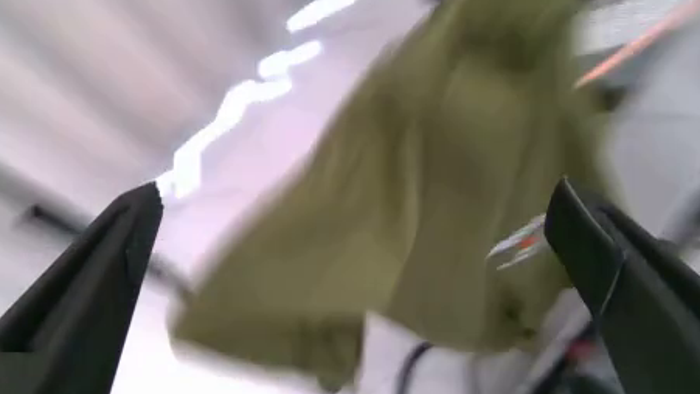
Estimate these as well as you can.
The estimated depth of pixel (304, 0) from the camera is 1.62 meters.
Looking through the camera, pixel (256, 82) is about 1.59 meters away.
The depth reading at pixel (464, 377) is 1.04 meters.
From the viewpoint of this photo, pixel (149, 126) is 1.42 meters away.
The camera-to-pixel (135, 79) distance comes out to 1.33 meters.
